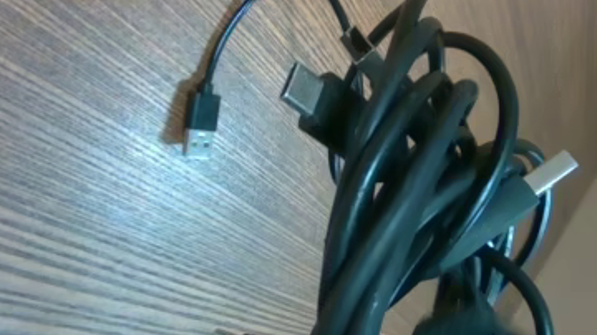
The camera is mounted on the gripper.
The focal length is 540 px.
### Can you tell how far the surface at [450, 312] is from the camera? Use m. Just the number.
0.140

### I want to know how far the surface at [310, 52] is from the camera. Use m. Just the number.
0.275

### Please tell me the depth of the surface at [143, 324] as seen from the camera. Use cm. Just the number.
26.9

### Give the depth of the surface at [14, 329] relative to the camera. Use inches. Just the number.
8.6

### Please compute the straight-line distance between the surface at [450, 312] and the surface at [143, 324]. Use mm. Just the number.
178

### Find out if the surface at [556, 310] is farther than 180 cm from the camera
no

